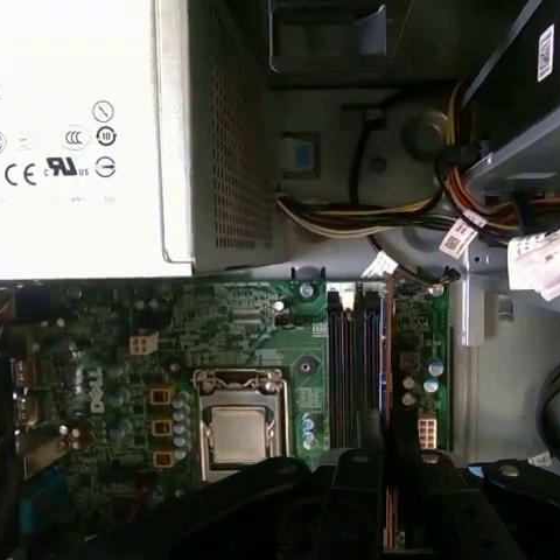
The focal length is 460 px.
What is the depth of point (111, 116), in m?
0.11
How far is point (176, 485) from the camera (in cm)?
26.8
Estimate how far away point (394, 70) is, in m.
0.24
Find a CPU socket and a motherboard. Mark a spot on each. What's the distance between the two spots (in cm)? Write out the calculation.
CPU socket: at (244, 403), depth ≈ 26.0 cm
Motherboard: at (158, 387), depth ≈ 26.0 cm
Gap in the image plane ≈ 5.0 cm
Depth gap = 26.0 - 26.0 = 0.0 cm
Distance = √(gap in the image plane² + depth gap²) = √(5.0² + 0.0²) = 5.0 cm
